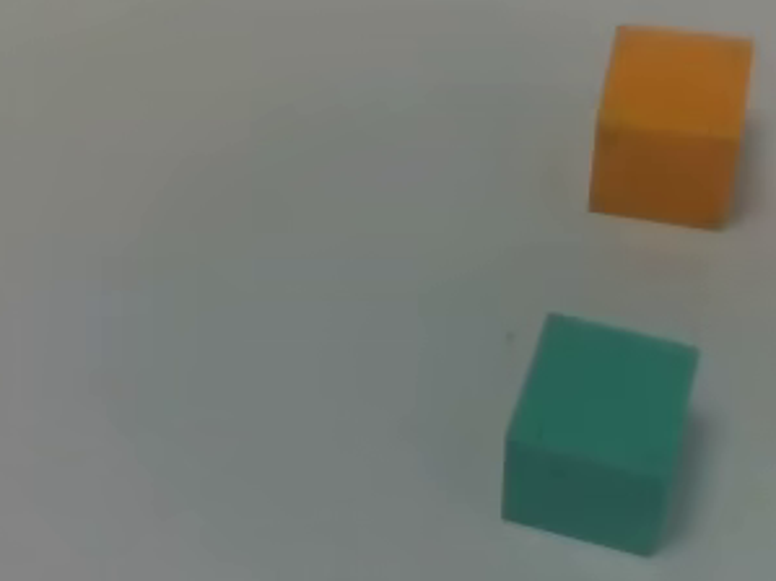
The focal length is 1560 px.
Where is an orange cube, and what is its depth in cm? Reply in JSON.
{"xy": [673, 125], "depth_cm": 43.9}
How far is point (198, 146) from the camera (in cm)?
49.4
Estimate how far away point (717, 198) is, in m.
0.455
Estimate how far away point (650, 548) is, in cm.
39.6
